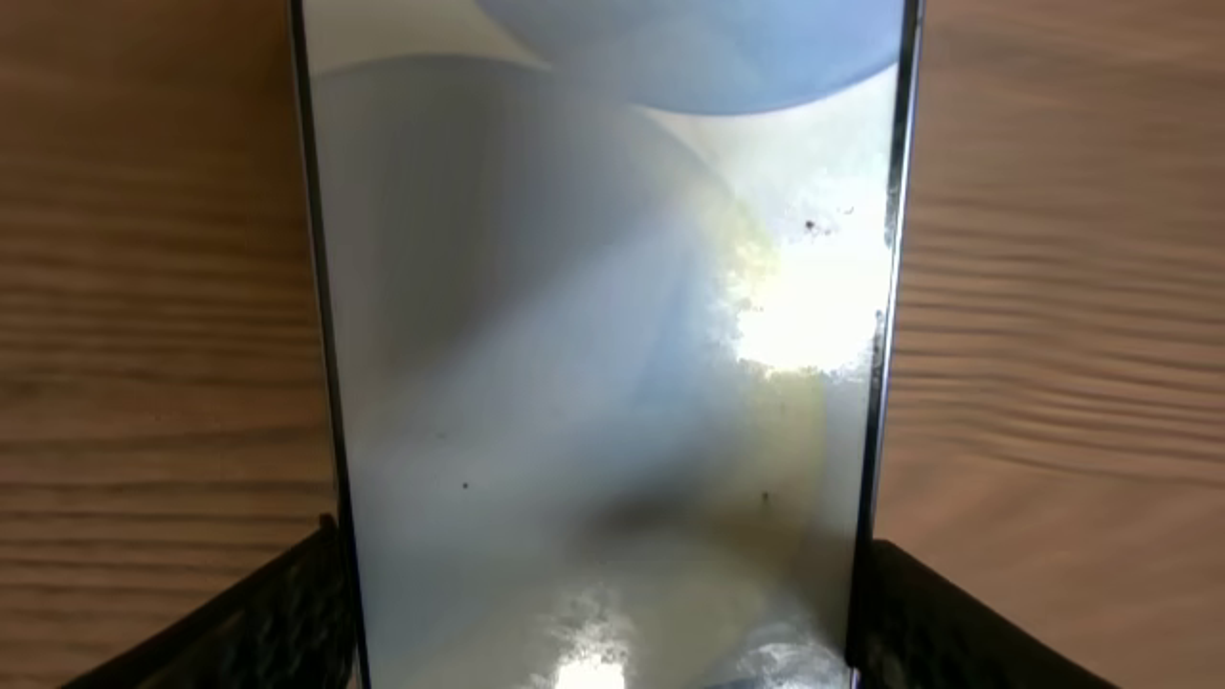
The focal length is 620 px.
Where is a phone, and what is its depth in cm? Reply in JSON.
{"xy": [605, 169], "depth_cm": 7.6}
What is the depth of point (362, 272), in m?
0.078
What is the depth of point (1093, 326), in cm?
14.2
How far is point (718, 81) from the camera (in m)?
0.074
